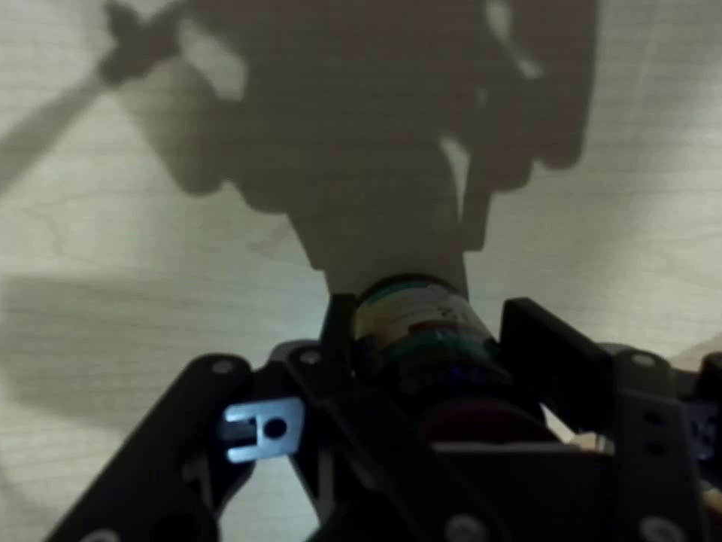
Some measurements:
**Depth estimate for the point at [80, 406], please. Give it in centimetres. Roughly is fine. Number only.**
19

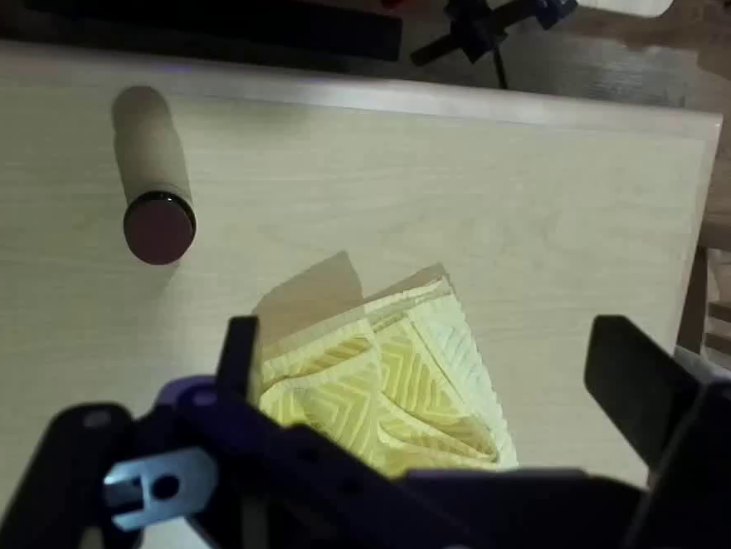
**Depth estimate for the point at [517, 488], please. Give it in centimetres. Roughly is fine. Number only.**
10

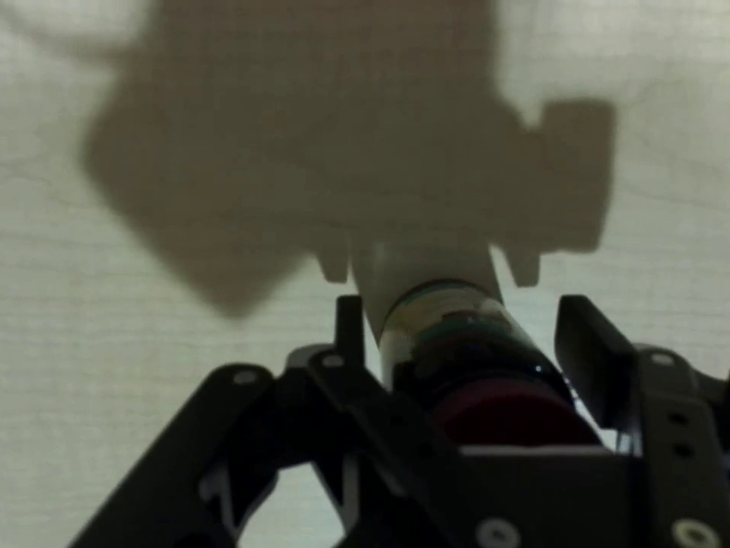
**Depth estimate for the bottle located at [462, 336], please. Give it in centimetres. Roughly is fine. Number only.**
15

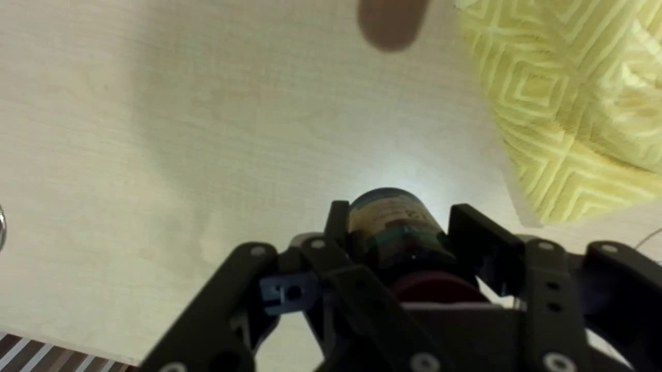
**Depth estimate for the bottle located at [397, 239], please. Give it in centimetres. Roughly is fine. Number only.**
14

